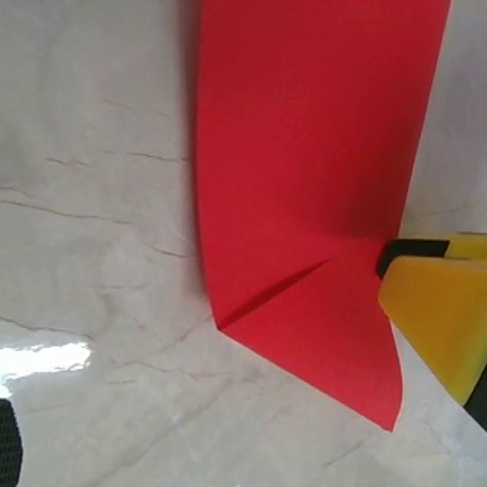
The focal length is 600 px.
- What is the depth value of the red paper seen at <325, 3>? Measure in mm. A rough figure will do. Number only.
= 151
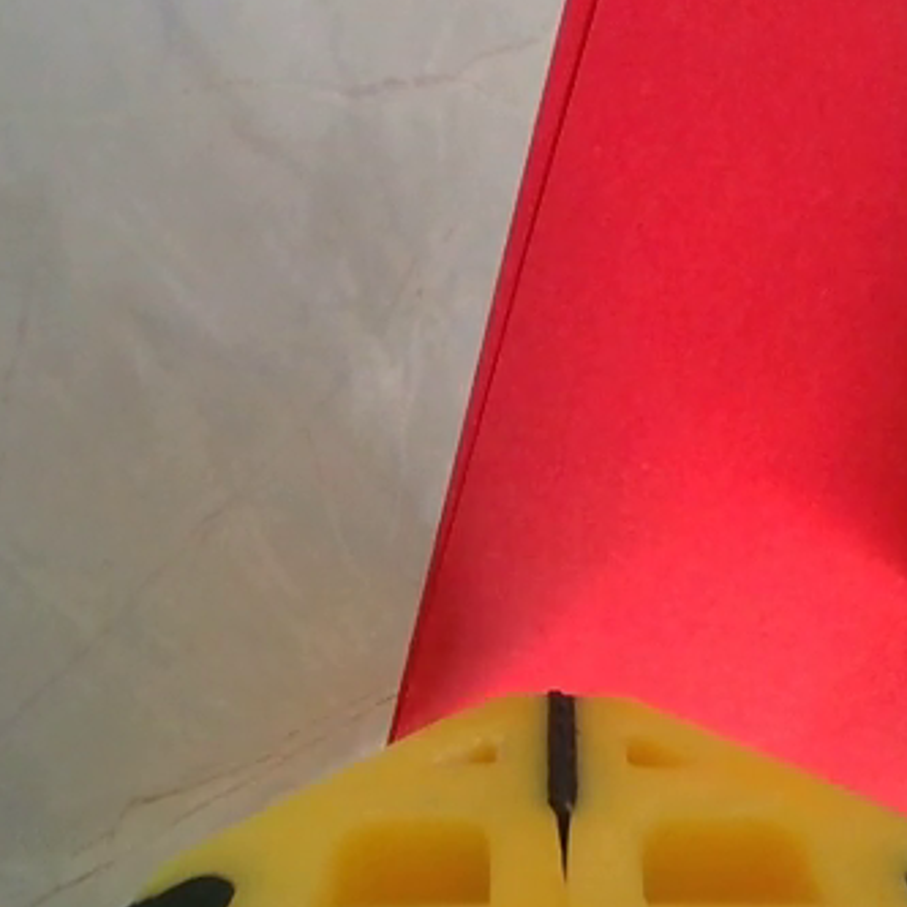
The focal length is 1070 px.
- What is the depth value of the red sheet seen at <883, 28>? Measure in mm. A rough figure will do. Number only.
= 108
